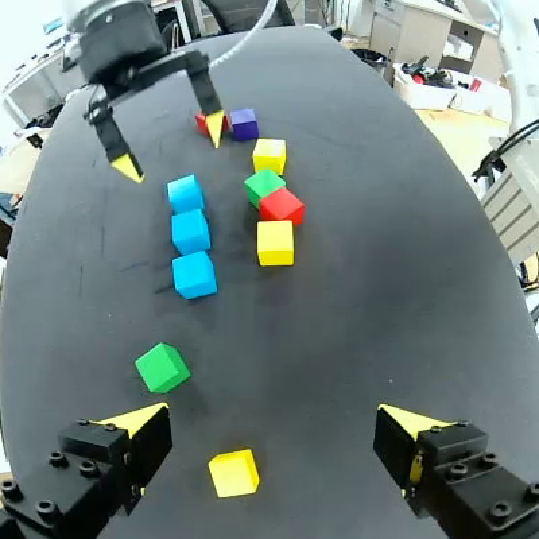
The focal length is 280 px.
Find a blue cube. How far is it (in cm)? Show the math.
Position in the image: (194, 268)
Edge pixels: (189, 255), (199, 297)
Apparent span = √((199 − 189)² + (297 − 255)²) = 43 px
Physical span ≈ 3.8 cm
Distance from the camera = focal length × physical span / apparent span = 280 × 3.8 / 43 = 24.7 cm
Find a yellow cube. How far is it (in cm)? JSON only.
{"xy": [233, 468], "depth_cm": 18.5}
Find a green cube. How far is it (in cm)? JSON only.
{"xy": [161, 367], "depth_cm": 21.1}
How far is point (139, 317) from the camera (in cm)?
25.7
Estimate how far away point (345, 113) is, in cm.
32.6
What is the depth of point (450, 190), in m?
0.278
